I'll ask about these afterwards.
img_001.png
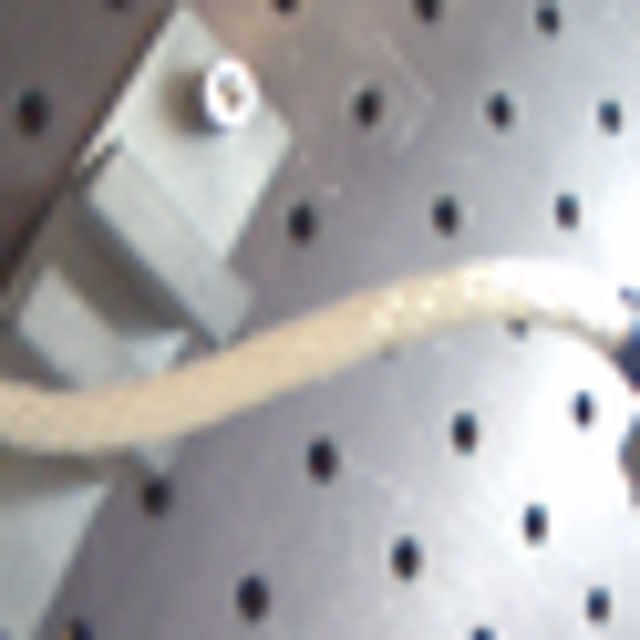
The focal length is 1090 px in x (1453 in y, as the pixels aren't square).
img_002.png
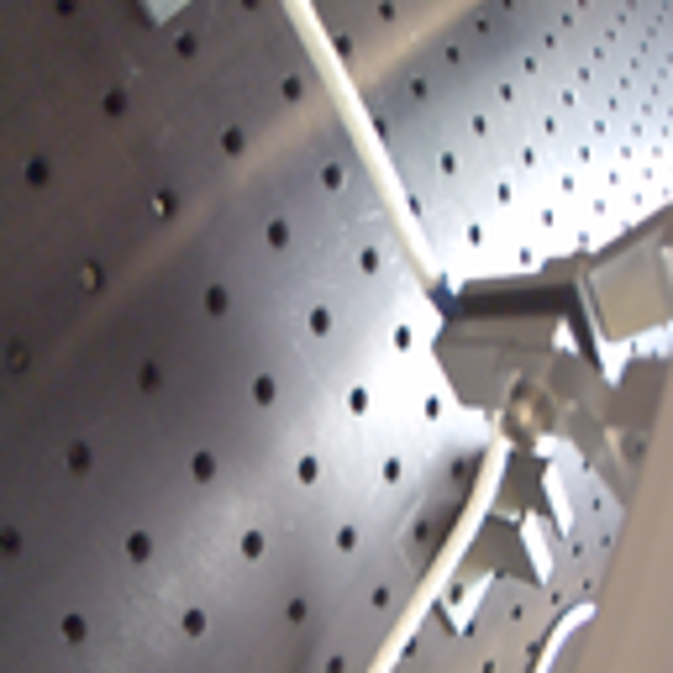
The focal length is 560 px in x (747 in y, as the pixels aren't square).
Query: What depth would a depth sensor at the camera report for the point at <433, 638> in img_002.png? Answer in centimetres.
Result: 20.3
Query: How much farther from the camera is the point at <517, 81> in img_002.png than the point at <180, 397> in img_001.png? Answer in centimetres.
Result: 8.8
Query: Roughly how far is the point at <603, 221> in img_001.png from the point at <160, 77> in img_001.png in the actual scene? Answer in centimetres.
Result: 11.1
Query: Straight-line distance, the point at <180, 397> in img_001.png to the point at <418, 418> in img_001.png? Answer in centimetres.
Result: 8.7
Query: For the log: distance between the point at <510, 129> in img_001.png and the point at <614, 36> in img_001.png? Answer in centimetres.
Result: 4.0
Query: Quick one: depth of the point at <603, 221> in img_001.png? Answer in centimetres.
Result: 24.7
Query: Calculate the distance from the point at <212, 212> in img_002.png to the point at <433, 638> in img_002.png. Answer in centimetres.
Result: 14.6
